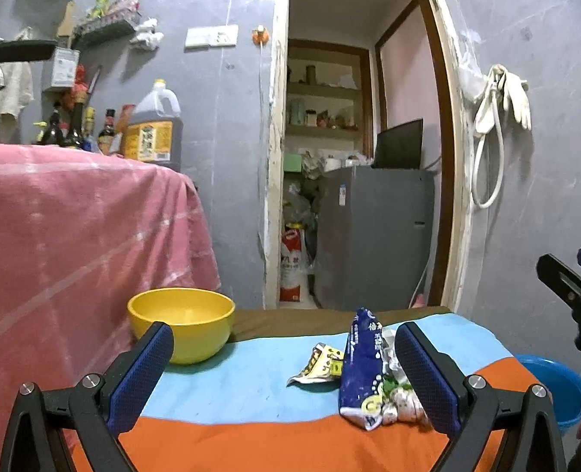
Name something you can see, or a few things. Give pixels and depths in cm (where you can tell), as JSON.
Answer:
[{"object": "tall blue snack bag", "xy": [359, 369], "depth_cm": 24.4}, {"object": "yellow bowl", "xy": [181, 324]}, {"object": "yellow wrapper", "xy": [318, 364], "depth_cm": 27.7}, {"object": "striped tablecloth", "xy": [262, 453], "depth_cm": 15.8}, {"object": "blue basin", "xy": [556, 388]}]

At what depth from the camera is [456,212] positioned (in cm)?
88.3

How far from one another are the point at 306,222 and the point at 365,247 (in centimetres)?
66.5

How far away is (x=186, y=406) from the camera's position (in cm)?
20.4

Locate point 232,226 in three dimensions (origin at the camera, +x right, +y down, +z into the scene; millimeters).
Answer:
(-170, -28, 767)

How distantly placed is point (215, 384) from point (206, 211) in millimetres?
579

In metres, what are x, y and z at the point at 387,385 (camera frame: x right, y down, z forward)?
(0.100, 0.149, 0.224)

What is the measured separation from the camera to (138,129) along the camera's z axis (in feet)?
1.632

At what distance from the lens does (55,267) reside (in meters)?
0.163

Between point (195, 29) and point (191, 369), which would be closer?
point (191, 369)

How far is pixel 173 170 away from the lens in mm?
507

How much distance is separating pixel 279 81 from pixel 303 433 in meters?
0.857

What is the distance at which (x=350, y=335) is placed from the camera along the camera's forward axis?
0.938 ft

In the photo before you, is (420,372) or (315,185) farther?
(315,185)

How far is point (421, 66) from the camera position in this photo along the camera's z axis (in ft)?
3.977

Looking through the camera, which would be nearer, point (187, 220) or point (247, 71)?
point (187, 220)

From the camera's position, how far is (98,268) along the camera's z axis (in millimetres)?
237

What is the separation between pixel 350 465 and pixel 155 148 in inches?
24.64
